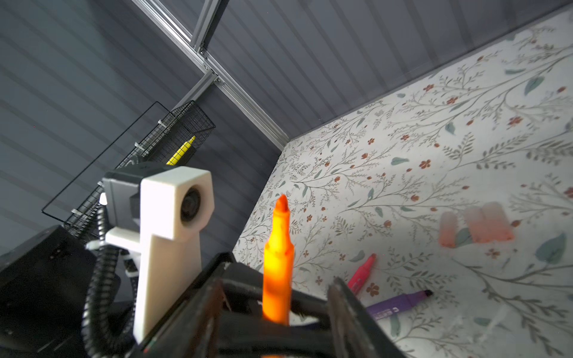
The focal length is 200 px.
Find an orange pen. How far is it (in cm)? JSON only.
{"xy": [279, 248], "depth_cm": 9.2}
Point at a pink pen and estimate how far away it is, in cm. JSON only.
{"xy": [359, 279], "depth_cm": 28.0}
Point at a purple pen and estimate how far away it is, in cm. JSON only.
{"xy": [403, 302], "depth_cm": 22.8}
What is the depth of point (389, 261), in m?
0.276
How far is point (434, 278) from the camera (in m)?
0.229
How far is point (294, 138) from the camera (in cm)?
82.2
